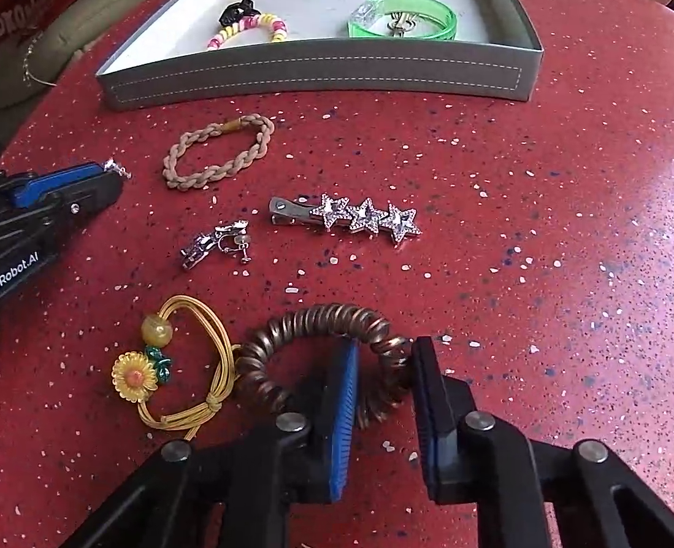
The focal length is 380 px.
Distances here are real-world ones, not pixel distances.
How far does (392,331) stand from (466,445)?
6.6 centimetres

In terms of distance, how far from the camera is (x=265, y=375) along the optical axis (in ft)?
0.421

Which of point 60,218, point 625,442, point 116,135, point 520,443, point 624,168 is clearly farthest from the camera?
point 116,135

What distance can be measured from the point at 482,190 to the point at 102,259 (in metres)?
0.193

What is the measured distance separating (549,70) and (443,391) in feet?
0.758

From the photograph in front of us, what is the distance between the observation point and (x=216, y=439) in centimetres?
12.6

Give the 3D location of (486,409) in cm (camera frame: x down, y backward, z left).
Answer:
(4.8, -11.9, -5.1)

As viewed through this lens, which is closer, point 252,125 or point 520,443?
point 520,443

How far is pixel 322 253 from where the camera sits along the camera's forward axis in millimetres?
155

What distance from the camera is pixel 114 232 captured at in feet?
0.584

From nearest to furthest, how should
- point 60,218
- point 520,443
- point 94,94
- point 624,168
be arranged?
point 520,443 → point 60,218 → point 624,168 → point 94,94

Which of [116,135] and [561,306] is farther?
[116,135]

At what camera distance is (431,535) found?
0.334 ft

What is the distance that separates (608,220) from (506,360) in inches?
3.50

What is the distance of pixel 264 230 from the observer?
0.540 feet

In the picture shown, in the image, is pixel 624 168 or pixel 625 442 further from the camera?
pixel 624 168

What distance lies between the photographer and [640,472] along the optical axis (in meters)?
0.094

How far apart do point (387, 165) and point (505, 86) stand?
88mm

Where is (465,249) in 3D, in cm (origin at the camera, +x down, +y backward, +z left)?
(-1.0, -14.7, -5.2)

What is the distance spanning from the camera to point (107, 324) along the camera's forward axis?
0.504 ft

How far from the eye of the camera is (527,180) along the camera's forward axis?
0.522 feet

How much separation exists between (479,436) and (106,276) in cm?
17.8

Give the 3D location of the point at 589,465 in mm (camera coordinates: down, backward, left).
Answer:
(40, -57, -50)
